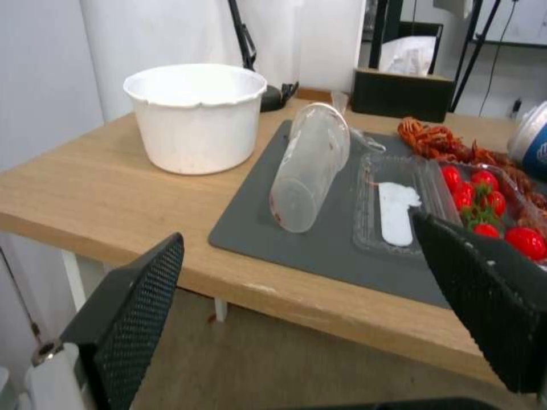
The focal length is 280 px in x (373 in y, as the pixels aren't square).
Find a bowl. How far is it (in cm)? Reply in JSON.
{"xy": [196, 110], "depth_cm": 36.8}
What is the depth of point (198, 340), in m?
1.13
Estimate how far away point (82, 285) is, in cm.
50.4
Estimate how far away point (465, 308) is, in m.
0.09
